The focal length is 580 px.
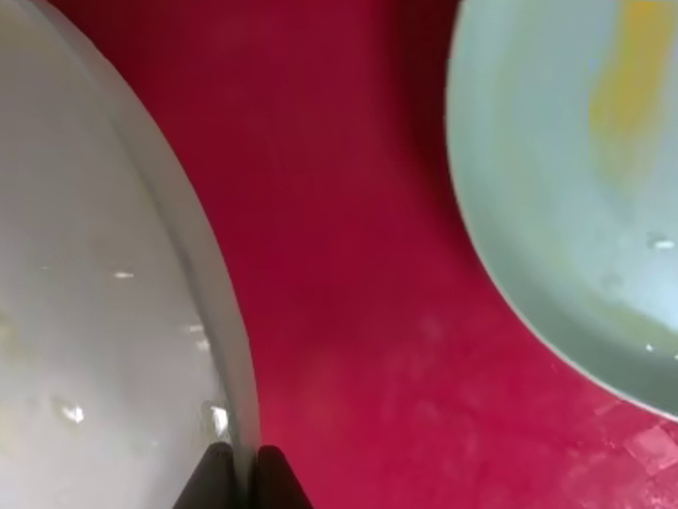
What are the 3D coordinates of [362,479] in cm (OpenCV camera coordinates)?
(0.7, 7.9, 20.5)

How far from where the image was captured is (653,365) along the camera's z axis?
0.579 feet

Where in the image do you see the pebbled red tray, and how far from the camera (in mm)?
(353, 303), 194 mm

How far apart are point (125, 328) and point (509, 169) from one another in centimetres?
11.3

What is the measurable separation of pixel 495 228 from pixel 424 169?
1.16 inches

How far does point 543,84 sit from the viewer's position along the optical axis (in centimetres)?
16.7

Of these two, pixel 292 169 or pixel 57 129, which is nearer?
pixel 57 129

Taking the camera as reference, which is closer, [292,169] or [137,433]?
[137,433]

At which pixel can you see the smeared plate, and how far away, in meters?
(657, 177), 0.173 meters

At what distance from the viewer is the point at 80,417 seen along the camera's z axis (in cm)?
12.4

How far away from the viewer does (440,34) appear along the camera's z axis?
6.93 inches

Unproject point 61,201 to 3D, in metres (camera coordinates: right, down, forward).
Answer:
(-0.056, -0.011, 0.110)

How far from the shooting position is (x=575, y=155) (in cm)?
17.2

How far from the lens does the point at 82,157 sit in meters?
0.107

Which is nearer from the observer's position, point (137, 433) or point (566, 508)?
point (137, 433)

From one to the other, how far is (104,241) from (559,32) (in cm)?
12.9

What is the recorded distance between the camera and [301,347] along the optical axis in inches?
7.81

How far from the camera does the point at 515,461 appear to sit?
0.198 metres
